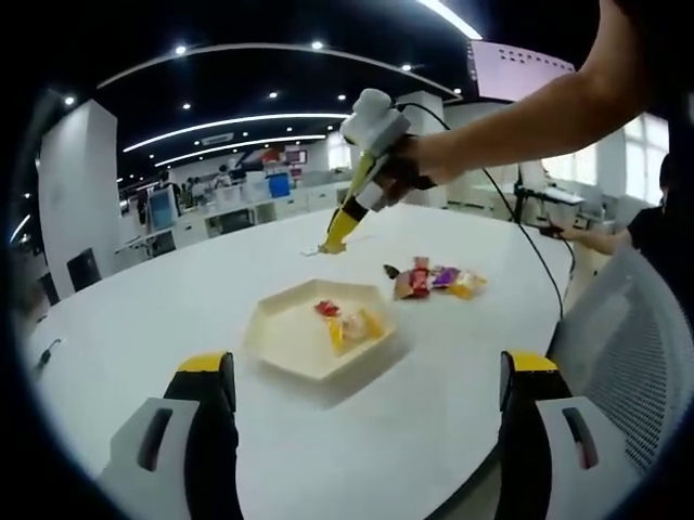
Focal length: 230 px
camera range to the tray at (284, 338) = 11.9 inches.
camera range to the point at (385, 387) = 8.9 inches.
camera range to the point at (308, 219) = 42.7 inches.
